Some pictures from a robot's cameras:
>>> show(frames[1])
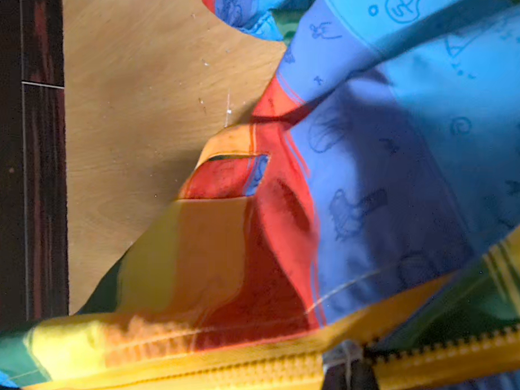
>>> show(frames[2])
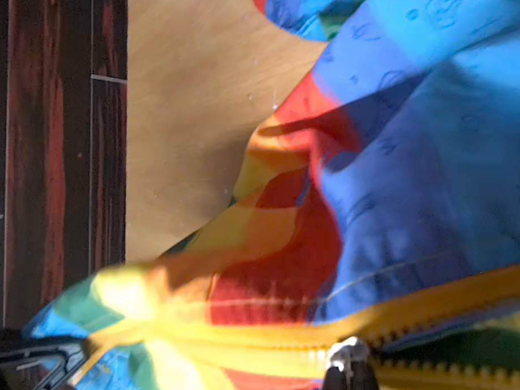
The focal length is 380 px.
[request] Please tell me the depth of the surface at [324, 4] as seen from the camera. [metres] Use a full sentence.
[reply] The surface at [324, 4] lies at roughly 0.250 m from the camera.
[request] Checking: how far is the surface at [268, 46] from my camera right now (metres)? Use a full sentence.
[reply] The picture puts the surface at [268, 46] at a depth of 0.336 m.
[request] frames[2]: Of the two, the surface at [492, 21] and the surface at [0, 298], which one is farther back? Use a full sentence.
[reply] Between the surface at [492, 21] and the surface at [0, 298], the greater distance from the camera belongs to the surface at [0, 298].
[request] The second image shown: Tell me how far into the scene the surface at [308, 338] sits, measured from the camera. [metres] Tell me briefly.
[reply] The surface at [308, 338] is at a depth of 0.115 m.
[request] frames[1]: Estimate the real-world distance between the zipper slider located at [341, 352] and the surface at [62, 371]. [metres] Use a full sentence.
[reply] The segment joining the zipper slider located at [341, 352] and the surface at [62, 371] has a length of 0.176 m.
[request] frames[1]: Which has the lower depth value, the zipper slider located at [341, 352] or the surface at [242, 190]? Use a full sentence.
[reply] The zipper slider located at [341, 352] and the surface at [242, 190] differ in depth, and the closer of them is the zipper slider located at [341, 352].
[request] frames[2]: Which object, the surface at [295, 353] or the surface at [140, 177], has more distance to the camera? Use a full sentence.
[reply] Of the surface at [295, 353] and the surface at [140, 177], the more remote from the camera is the surface at [140, 177].
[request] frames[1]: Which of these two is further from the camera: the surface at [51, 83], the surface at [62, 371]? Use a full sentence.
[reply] Of the surface at [51, 83] and the surface at [62, 371], the more remote from the camera is the surface at [51, 83].
